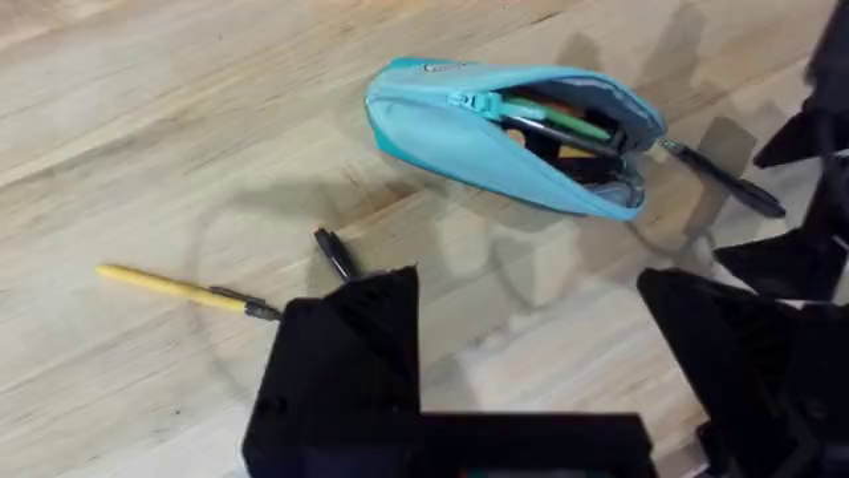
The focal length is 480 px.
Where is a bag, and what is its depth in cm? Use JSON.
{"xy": [434, 98], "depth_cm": 32.7}
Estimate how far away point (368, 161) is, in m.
0.407
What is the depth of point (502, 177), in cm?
36.0
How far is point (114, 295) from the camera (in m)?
0.376
